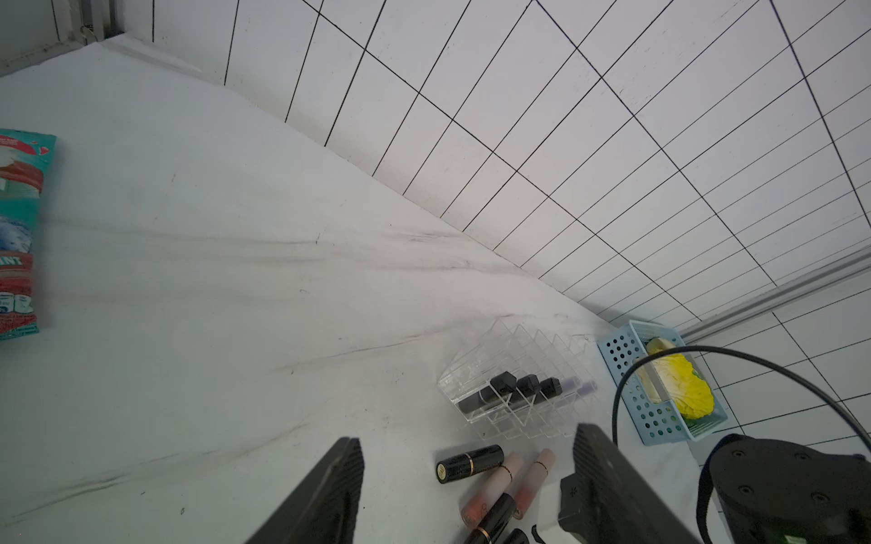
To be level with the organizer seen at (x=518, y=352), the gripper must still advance 302 mm.
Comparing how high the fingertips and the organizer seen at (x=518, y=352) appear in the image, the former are lower.
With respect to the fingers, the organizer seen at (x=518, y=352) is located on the right.
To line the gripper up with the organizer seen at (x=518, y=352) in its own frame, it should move 103 mm to the right and 222 mm down.
